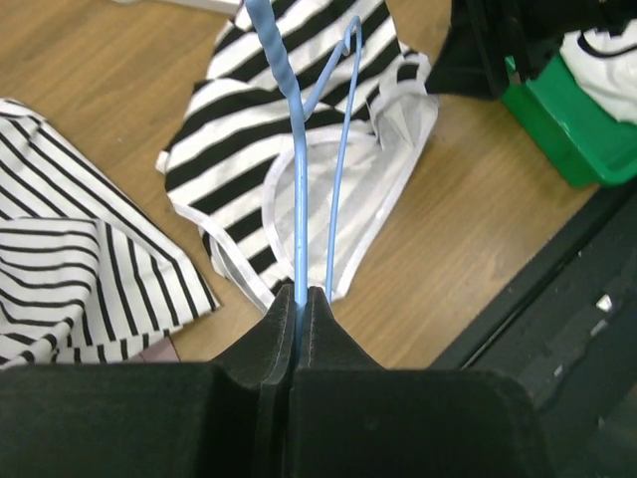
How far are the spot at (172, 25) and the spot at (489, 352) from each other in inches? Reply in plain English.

Estimated: 20.1 in.

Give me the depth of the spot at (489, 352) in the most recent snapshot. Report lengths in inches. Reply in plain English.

The camera is 15.4 in from the spot at (489, 352) in the most recent snapshot.

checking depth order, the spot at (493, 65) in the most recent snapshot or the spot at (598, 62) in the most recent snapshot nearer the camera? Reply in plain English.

The spot at (493, 65) in the most recent snapshot is the nearer one.

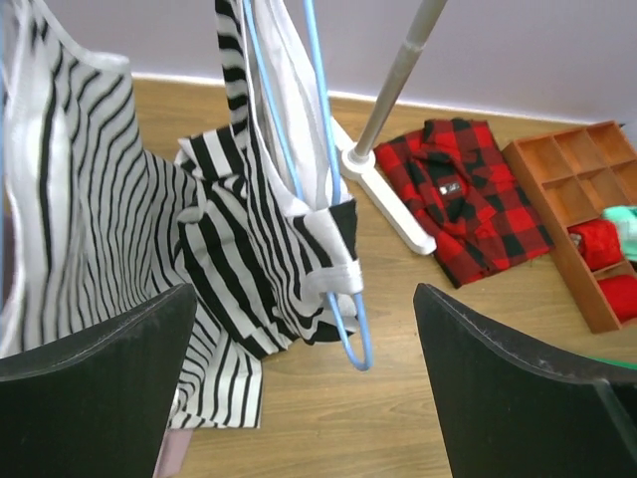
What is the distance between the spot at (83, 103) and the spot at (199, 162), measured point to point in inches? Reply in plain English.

9.3 in or so.

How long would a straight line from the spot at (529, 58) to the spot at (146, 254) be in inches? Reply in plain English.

roughly 26.6 in

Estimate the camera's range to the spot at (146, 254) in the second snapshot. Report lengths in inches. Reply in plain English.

I'd say 17.5 in.

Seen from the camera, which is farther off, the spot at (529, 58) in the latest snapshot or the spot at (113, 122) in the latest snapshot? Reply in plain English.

The spot at (529, 58) in the latest snapshot is deeper.

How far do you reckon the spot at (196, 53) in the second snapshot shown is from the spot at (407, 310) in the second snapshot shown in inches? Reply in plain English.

Somewhere around 20.3 in.

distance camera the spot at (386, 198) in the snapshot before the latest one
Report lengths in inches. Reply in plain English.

I'd say 15.9 in.

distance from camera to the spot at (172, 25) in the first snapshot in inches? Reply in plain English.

I'd say 18.1 in.

